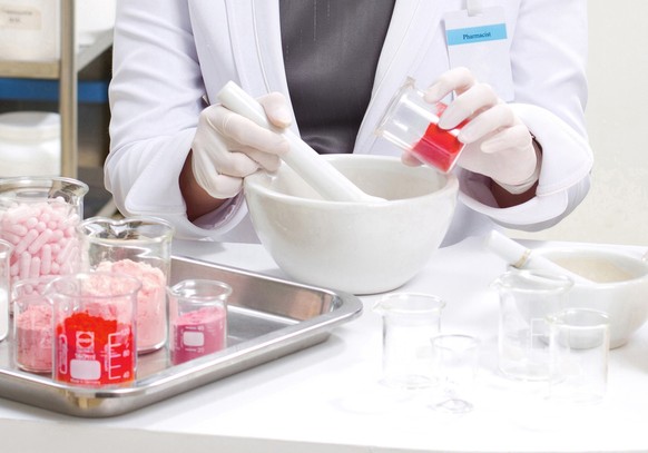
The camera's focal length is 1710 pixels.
object width the white latex glove @ x=487, y=131:
0.1 meters.
depth to the glass beaker @ x=136, y=262:
1.5 meters.
the glass beaker @ x=136, y=262 real-world length:
0.1 meters.
